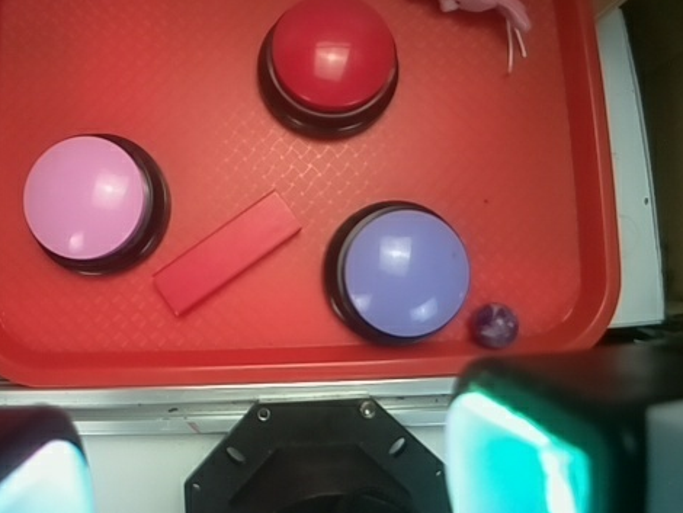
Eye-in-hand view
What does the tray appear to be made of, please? The tray appears to be made of plastic.
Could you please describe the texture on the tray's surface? A fine woven, basket-like pattern
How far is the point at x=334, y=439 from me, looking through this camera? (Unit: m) The camera is 0.269 meters from the point at x=334, y=439.
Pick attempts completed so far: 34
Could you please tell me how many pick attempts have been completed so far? So far, 34 pick attempts have been completed.
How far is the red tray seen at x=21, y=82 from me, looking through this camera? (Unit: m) The red tray seen at x=21, y=82 sits about 0.286 meters away.
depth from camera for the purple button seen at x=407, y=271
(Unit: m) I'd estimate 0.273 meters.
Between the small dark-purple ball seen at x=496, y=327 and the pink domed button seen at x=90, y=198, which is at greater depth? I'd go with the small dark-purple ball.
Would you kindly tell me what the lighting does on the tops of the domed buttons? It makes bright, shiny reflections
